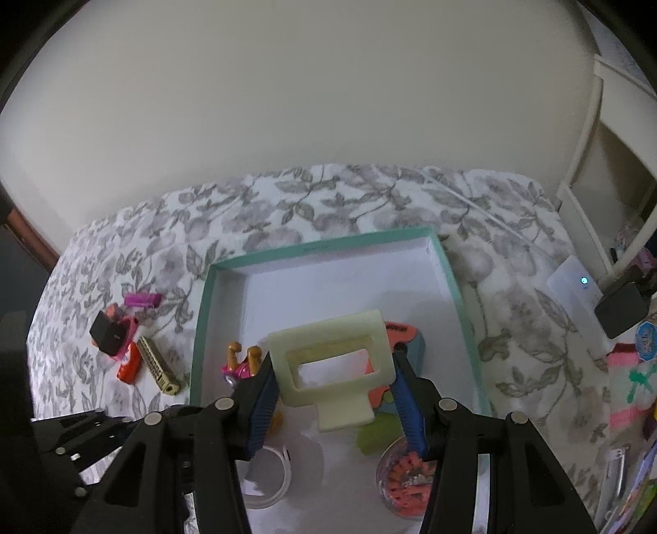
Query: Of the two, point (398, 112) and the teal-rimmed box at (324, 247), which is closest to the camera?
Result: the teal-rimmed box at (324, 247)
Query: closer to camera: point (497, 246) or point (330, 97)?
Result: point (497, 246)
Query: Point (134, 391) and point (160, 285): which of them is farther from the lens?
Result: point (160, 285)
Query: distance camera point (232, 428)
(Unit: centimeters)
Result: 7 centimeters
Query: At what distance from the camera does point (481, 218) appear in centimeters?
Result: 26 centimeters
